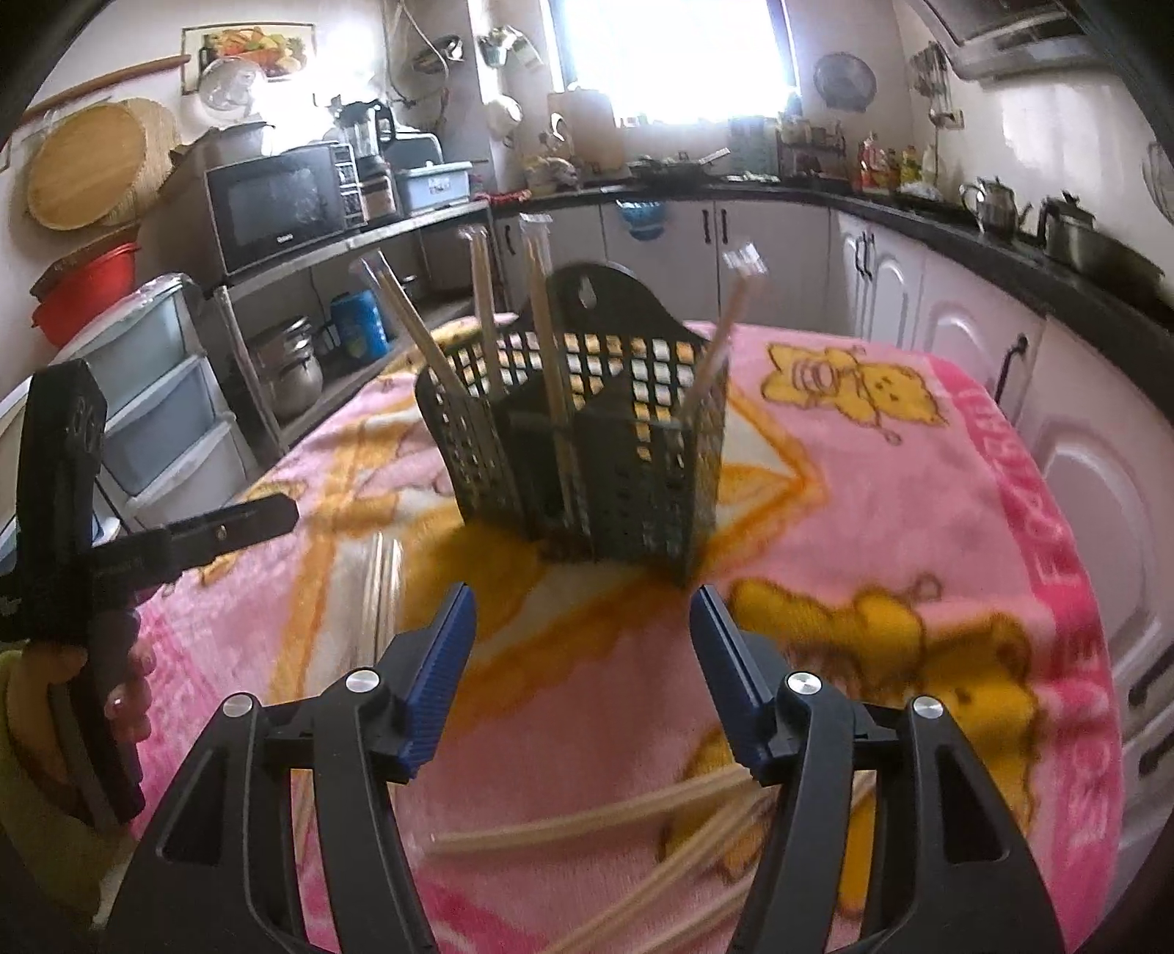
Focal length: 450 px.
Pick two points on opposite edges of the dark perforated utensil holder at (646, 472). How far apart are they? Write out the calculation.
Real size ≈ 17.2 cm
Edge pixels: (540, 536), (620, 269)
Size in the image = √((620 - 540)² + (536 - 269)²) = 279 px
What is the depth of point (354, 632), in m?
0.251
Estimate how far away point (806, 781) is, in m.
0.051
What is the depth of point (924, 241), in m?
0.532
